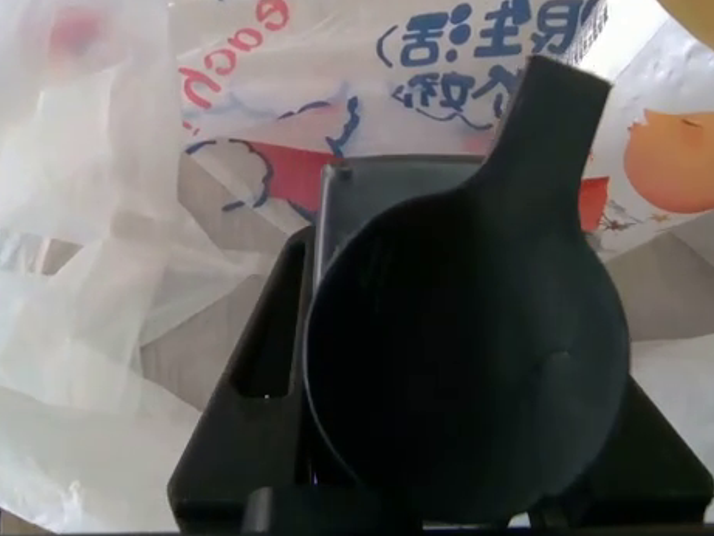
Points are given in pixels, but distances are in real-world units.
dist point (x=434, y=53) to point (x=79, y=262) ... 15.9 cm
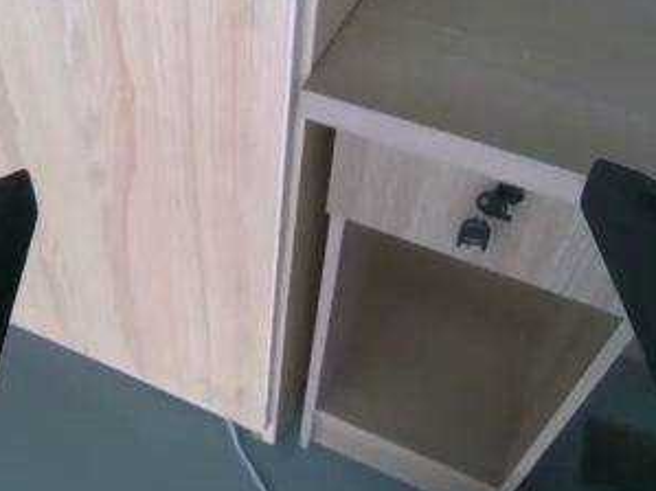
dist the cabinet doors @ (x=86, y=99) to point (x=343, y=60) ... 23.9 cm
